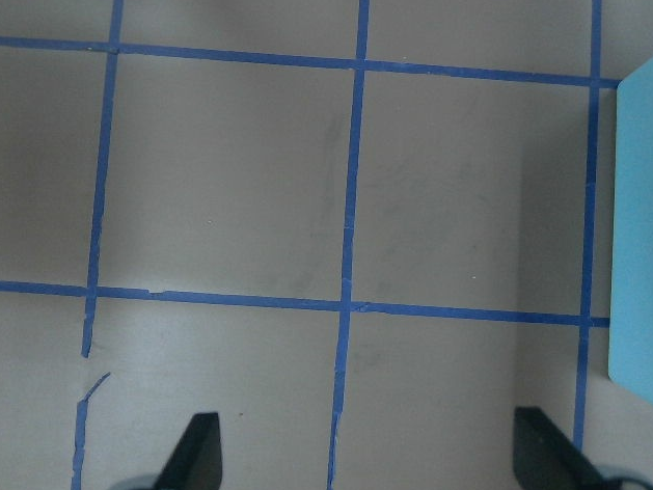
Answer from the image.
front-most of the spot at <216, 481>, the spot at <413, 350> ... the spot at <216, 481>
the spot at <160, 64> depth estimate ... 474 mm
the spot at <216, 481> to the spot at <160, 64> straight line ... 434 mm
